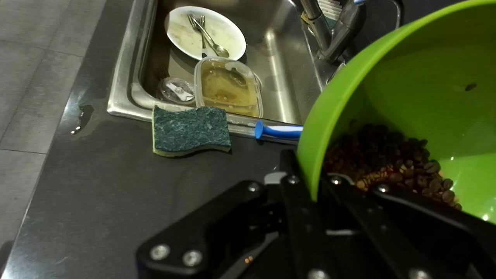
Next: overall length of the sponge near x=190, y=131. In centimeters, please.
10.6 cm.
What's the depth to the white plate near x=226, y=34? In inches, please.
30.8 in.
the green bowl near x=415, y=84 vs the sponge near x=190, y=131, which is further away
The sponge.
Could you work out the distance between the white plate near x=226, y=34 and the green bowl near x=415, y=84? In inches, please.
25.6 in.
